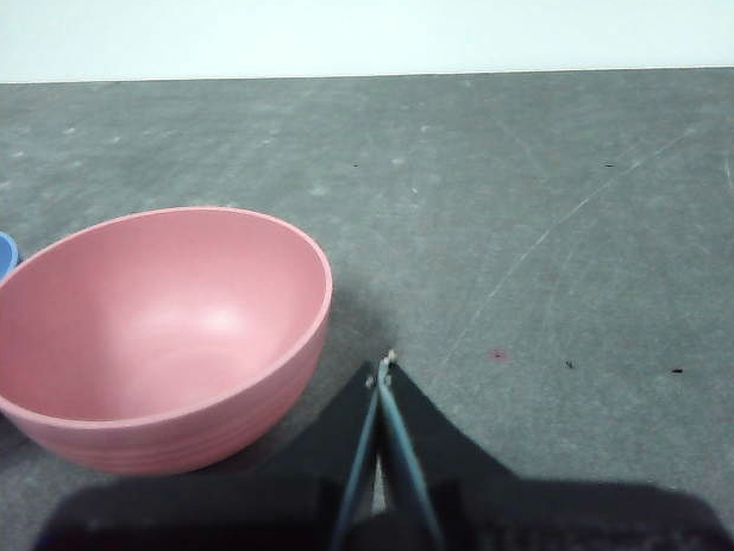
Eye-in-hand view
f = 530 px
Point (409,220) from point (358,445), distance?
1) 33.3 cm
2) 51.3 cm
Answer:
1
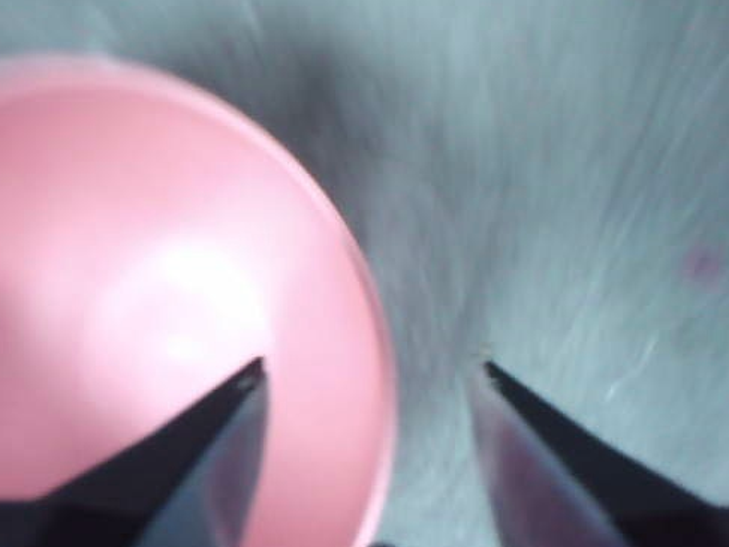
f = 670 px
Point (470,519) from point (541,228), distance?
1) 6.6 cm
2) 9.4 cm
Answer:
2
